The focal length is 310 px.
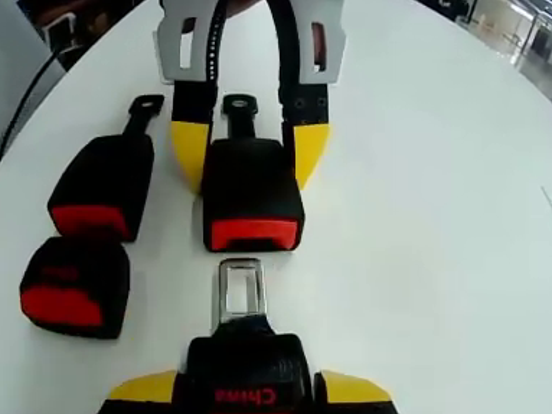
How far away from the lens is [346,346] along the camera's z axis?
0.457 feet

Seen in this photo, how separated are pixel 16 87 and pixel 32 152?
0.372 ft

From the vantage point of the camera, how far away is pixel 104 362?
113mm

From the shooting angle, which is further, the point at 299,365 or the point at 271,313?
the point at 271,313

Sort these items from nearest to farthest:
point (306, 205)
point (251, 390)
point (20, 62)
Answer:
1. point (251, 390)
2. point (306, 205)
3. point (20, 62)

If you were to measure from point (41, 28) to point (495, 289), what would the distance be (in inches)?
79.98

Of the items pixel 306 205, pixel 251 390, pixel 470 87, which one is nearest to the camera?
pixel 251 390

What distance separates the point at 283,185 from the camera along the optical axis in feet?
0.528

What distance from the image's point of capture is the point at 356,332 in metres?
0.145

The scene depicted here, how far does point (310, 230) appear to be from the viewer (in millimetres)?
183

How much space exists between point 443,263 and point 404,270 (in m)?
0.036

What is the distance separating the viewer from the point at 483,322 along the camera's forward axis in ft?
0.524

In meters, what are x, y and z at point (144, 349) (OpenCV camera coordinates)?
(-0.060, 0.066, 0.122)

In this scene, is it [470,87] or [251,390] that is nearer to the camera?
[251,390]

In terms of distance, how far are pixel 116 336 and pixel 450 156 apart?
32.1 cm

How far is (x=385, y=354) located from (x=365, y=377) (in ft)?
0.057

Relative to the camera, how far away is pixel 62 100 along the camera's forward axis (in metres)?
0.255

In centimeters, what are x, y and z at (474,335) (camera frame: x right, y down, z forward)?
(13.0, 7.4, 15.3)

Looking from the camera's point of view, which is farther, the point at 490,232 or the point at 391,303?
the point at 490,232

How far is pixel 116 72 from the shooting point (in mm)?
297

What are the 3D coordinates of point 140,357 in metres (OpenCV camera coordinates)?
(-0.062, 0.069, 0.119)

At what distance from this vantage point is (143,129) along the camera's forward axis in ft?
0.717
